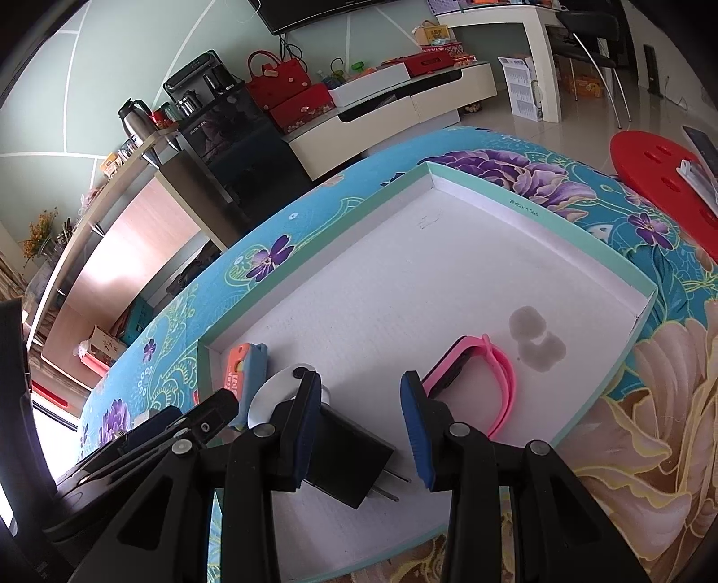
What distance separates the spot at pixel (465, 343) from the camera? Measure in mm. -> About 136 millimeters
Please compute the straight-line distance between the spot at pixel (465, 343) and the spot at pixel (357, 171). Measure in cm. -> About 28.7 centimeters
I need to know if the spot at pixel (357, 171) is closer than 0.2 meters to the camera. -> No
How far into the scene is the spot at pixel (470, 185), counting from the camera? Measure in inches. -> About 8.1 inches
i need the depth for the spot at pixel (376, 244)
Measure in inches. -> About 9.5 inches
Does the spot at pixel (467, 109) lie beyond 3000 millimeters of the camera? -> No
